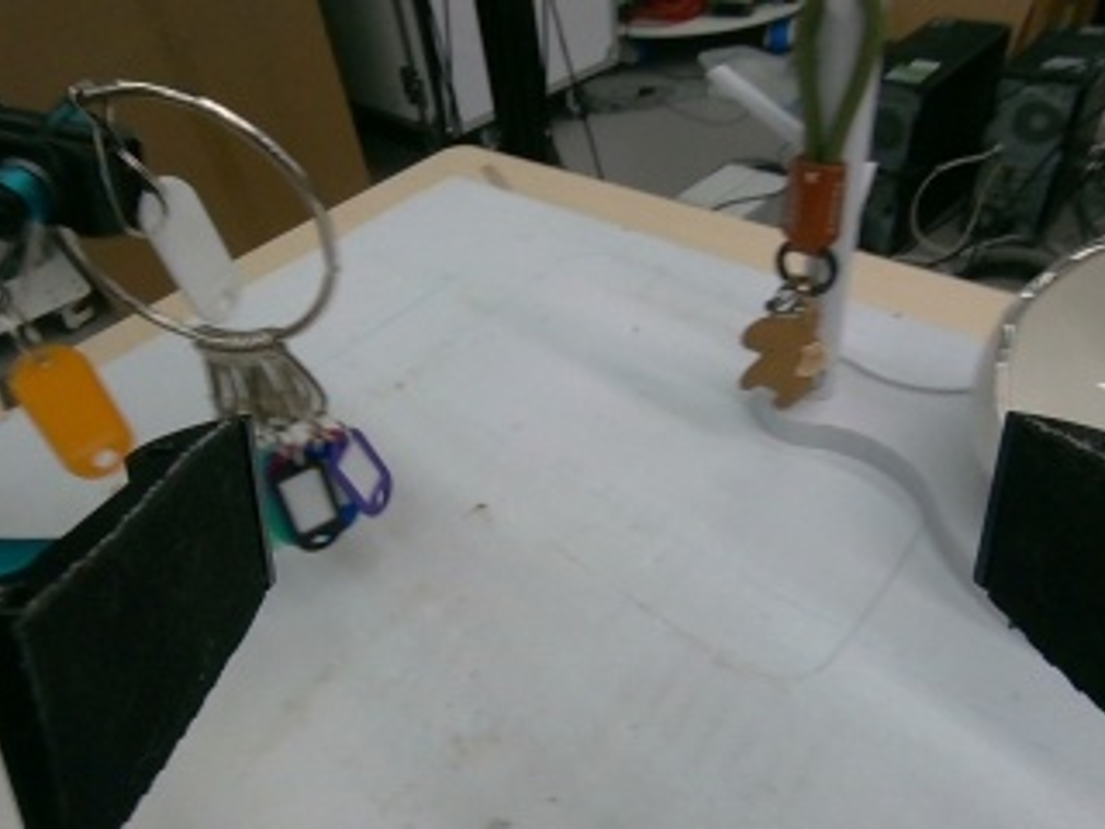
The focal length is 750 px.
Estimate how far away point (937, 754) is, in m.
0.25
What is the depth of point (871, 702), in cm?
26.8
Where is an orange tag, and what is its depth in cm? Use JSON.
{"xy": [820, 181], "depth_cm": 28.2}
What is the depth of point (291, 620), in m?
0.33
